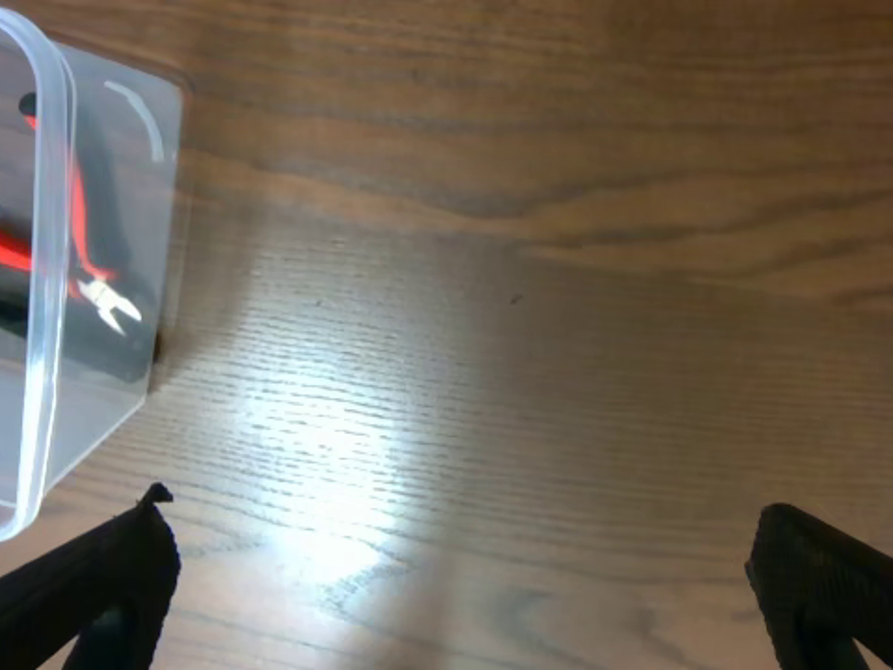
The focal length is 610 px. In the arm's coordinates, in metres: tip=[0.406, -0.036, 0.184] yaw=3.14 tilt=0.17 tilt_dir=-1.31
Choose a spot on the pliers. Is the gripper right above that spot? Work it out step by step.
Pliers: at (6, 250)
Spot straight below the gripper: (478, 298)
Offset right in the image: about -0.223 m
Offset up in the image: about 0.022 m
Image right, in the arm's axes = (cos(yaw), sin(yaw)) = (cos(3.14), sin(3.14)) = (-1.000, 0.002)
Image up, in the arm's axes = (-sin(yaw), cos(yaw)) = (-0.002, -1.000)
Move = offset right * image right + offset up * image up = -0.223 * (-1.000, 0.002) + 0.022 * (-0.002, -1.000) = (0.223, -0.022) m
New position = tip + move = (0.406, -0.036) + (0.223, -0.022) = (0.629, -0.058) m
Distance to move = sqrt(0.223^2 + (-0.022)^2) = 0.224 m
Lined up (within 0.02 m)? 0.224 >= 0.02, so no
